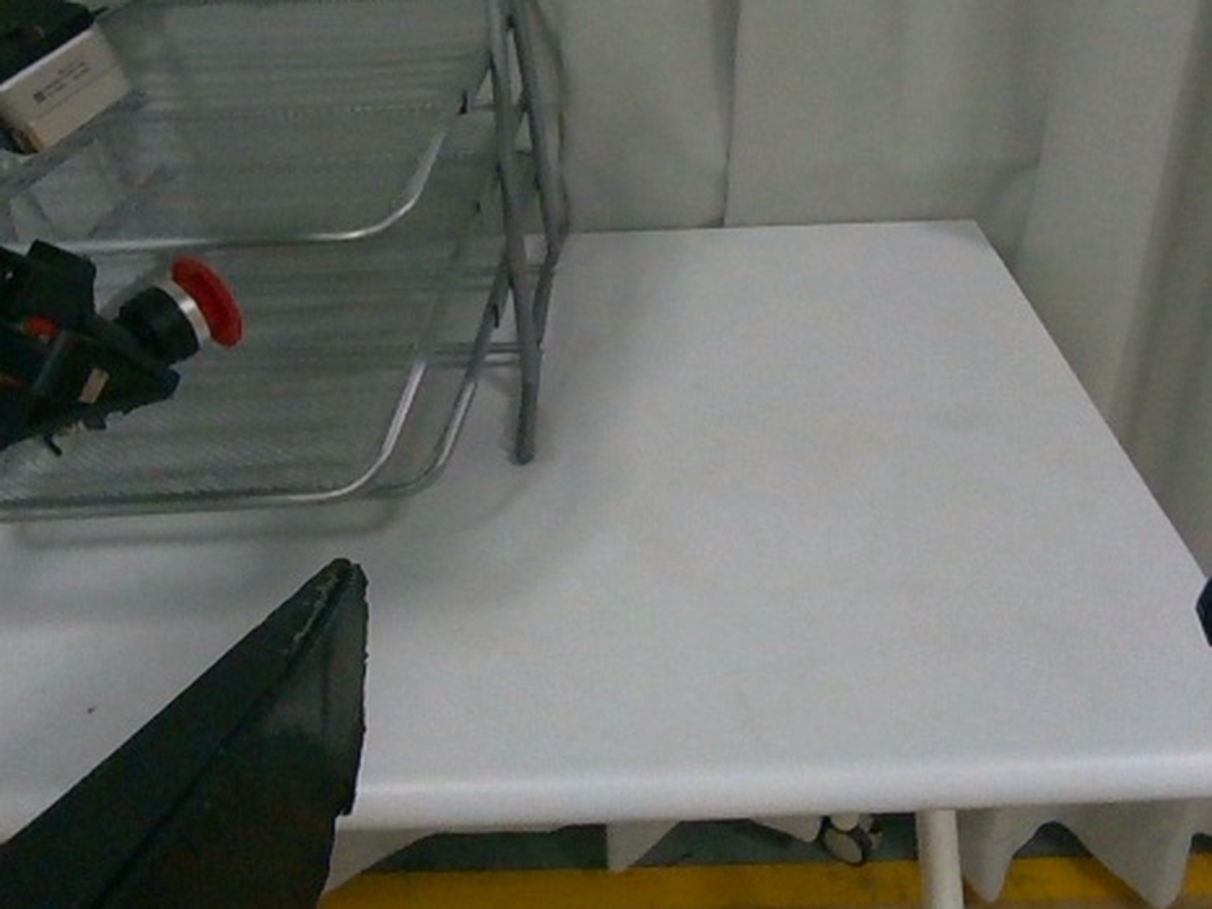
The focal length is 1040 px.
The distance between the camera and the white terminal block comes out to thirty-three centimetres.
